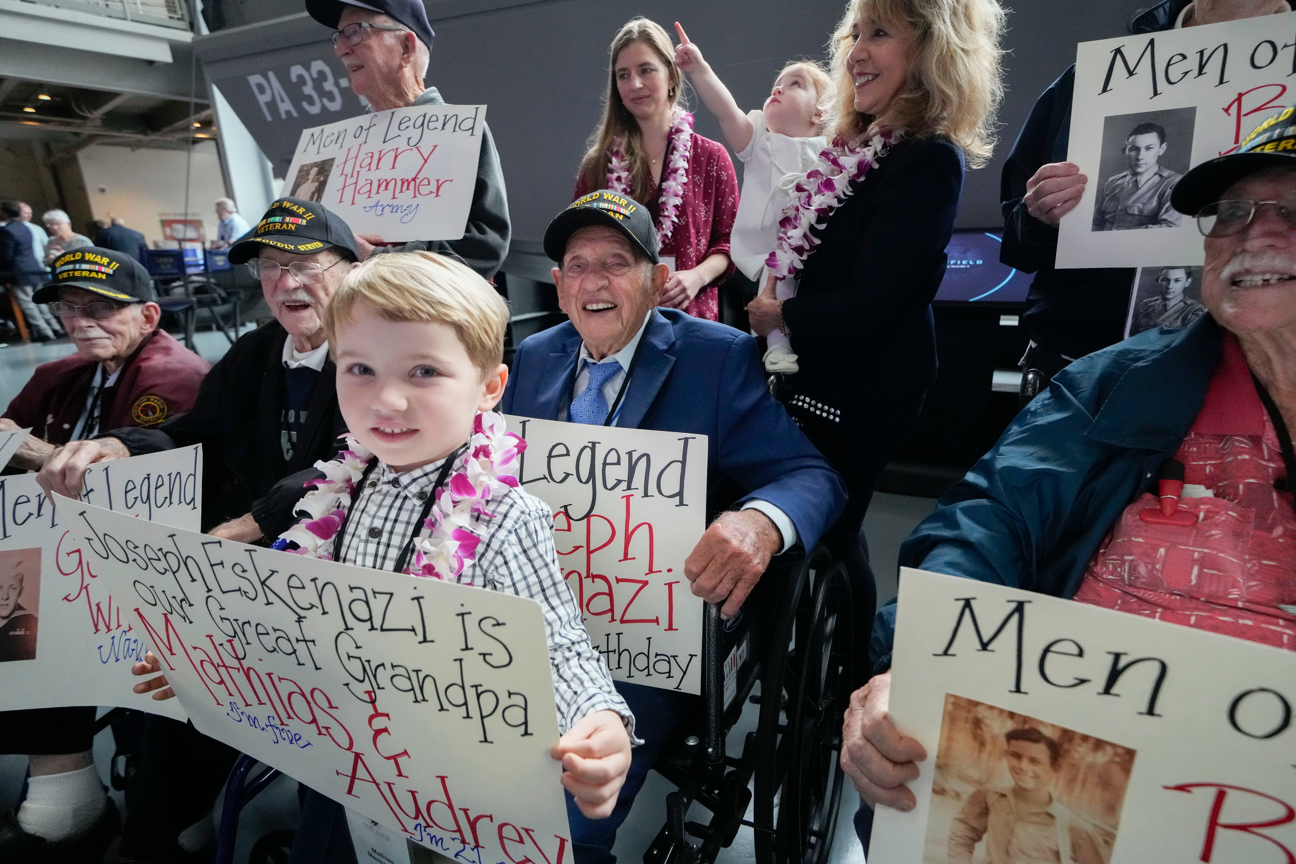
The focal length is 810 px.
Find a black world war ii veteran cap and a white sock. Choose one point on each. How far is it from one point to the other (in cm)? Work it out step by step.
Black world war ii veteran cap: at (296, 232), depth ≈ 123.8 cm
White sock: at (62, 803), depth ≈ 131.0 cm
Difference in the image plane ≈ 99.6 cm
Depth difference = 131.0 - 123.8 = 7.2 cm
Distance = √(difference in the image plane² + depth difference²) = √(99.6² + 7.2²) = 99.9 cm
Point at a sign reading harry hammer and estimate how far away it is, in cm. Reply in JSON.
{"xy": [394, 170], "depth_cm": 156.3}
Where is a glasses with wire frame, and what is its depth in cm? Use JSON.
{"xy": [293, 268], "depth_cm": 123.3}
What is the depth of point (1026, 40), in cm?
221.9
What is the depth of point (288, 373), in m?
1.281
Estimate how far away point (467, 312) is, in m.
0.865
